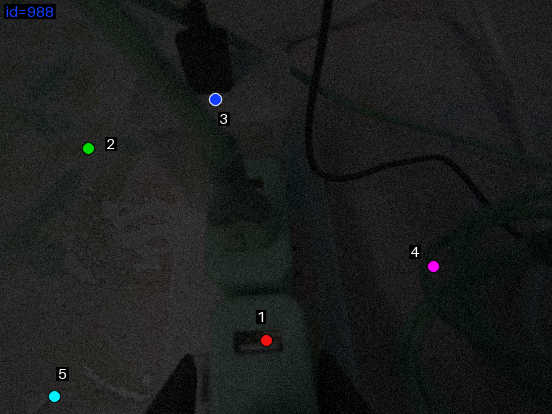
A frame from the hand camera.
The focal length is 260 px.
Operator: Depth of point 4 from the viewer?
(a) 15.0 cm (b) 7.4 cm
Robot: a
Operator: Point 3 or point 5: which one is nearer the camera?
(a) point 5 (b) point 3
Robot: b
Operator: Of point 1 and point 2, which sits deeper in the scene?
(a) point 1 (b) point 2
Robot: b
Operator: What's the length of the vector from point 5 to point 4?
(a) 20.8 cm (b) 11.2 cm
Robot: a
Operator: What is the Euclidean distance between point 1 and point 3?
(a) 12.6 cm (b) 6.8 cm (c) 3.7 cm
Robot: b
